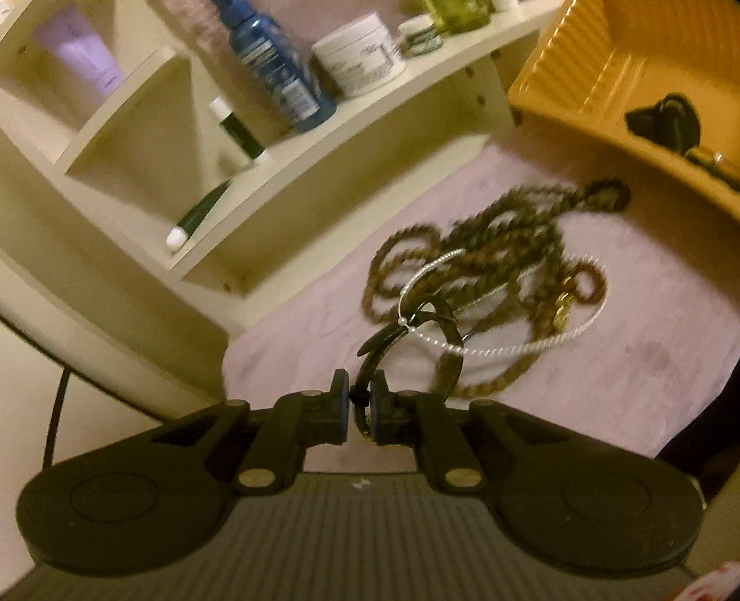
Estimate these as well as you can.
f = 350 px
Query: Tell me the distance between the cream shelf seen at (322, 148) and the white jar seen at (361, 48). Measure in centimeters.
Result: 8.8 cm
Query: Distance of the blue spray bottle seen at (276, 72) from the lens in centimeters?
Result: 21.9 cm
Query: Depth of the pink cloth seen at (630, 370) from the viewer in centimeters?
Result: 13.6 cm
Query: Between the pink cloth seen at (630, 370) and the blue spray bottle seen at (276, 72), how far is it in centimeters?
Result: 29.8 cm
